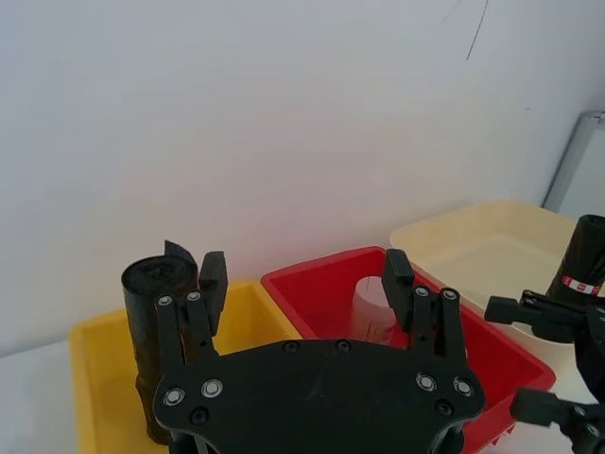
The surface at <198, 144> is at a depth of 15.8 inches.
The surface at <466, 204> is at a depth of 28.0 inches.
The surface at <537, 243> is at a depth of 27.4 inches.
The surface at <35, 309> is at a depth of 15.5 inches.
The surface at <327, 144> is at a depth of 19.0 inches.
The surface at <294, 233> is at a depth of 20.8 inches.
The depth of the surface at <530, 139> is 28.2 inches.
Measured point to point, the surface at <327, 144> and the surface at <198, 144> are 6.5 inches apart.
